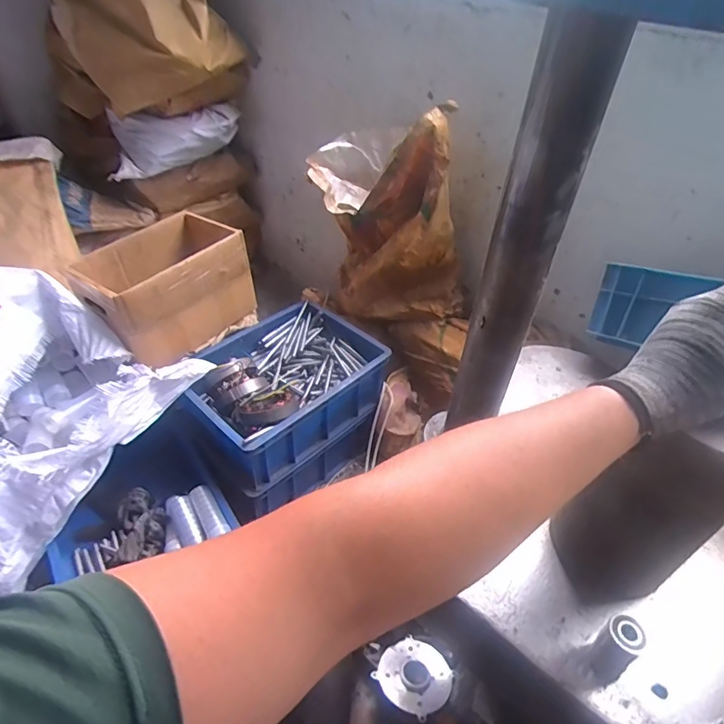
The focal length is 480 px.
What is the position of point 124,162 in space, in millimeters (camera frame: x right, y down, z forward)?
(-740, -622, 1487)

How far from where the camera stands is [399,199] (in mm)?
1110

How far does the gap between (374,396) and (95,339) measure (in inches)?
23.38

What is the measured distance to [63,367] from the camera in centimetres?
96.0

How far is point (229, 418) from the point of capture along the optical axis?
1022 mm

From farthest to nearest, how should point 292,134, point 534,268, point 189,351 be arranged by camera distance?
point 292,134, point 189,351, point 534,268

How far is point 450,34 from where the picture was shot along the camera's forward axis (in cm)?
103.4

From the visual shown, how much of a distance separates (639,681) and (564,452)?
0.345 m

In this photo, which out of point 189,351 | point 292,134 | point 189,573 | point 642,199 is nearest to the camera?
point 189,573

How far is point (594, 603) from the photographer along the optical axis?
20.99 inches

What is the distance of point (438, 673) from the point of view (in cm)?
81.8

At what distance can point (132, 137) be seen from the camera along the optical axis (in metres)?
1.445

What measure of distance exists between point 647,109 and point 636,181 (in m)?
0.123

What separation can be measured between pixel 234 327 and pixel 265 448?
0.360m

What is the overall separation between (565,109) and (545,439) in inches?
10.61

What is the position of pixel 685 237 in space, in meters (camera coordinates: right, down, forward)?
(0.610, -0.235, 0.900)

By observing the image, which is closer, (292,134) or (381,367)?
(381,367)

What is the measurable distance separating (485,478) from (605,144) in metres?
0.876

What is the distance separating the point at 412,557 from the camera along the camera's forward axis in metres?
0.250

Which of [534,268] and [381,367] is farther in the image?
[381,367]

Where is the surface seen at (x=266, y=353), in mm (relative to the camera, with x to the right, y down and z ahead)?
(-231, -20, 1155)

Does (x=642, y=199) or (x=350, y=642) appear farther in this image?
(x=642, y=199)

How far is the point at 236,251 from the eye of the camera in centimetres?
105.5
